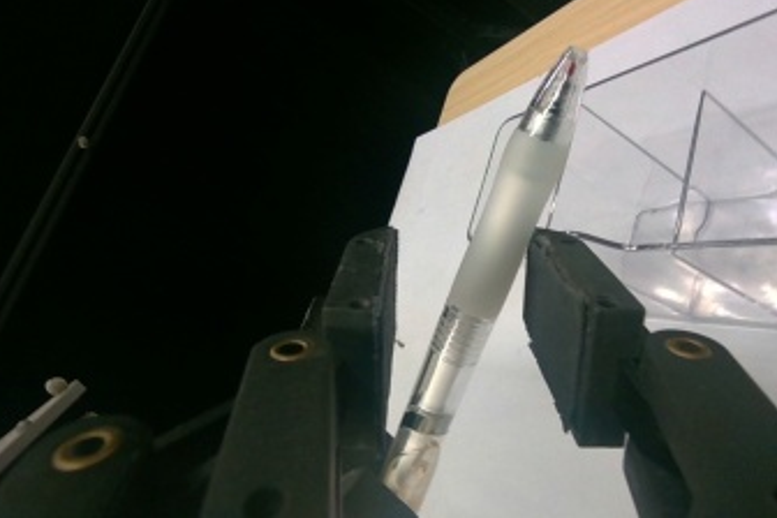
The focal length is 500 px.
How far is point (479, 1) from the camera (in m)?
1.379
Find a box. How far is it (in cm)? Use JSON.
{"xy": [736, 137], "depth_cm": 17.6}
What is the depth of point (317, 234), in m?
1.214
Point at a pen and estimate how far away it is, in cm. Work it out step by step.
Location: (500, 250)
Opposite edges: (461, 264), (510, 285)
Apparent size = √((510 − 461)² + (285 − 264)²) = 53 px
True size ≈ 1.1 cm
Depth = focal length × true size / apparent size = 500 × 1.1 / 53 = 10.4 cm
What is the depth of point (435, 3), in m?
1.340
